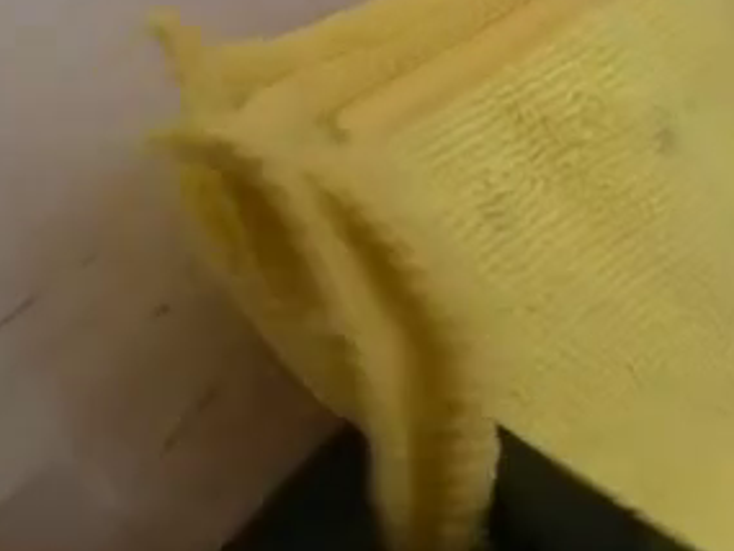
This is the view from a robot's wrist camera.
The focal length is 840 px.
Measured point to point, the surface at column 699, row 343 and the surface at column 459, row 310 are 2.1 inches apart.
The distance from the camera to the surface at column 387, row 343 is 3.6 inches.
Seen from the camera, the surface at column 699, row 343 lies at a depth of 5.1 inches.
